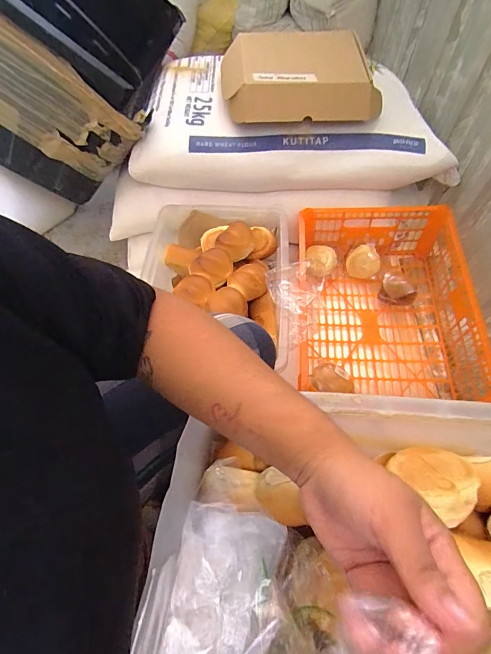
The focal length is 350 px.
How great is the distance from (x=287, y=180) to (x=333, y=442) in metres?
0.70

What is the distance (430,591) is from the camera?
0.15 meters

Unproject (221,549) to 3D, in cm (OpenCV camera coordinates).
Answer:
(-2.5, 23.1, 36.2)

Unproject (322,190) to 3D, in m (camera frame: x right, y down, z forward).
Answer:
(0.180, -0.320, 0.823)

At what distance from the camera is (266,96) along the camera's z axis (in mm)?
720

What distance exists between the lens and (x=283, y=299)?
25.41 inches

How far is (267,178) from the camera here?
0.78 m

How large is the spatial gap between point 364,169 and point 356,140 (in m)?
0.06

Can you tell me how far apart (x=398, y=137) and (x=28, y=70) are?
720 millimetres

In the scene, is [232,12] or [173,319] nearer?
[173,319]

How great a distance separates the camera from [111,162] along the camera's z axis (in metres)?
0.79

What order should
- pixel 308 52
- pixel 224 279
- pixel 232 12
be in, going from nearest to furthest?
pixel 224 279 < pixel 308 52 < pixel 232 12

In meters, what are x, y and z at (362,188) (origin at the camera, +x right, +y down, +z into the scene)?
(0.272, -0.323, 0.817)

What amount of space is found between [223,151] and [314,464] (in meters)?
0.72

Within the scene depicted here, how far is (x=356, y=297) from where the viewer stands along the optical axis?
0.82 metres

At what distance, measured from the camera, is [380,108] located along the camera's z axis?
74.9cm

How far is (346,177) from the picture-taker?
2.600 ft

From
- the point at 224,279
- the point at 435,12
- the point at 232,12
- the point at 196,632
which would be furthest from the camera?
the point at 232,12

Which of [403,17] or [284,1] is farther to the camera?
[284,1]

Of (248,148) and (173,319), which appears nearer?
(173,319)

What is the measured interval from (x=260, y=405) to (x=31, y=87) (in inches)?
29.20

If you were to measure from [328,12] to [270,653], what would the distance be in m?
1.62

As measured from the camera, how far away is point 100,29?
92.2 centimetres
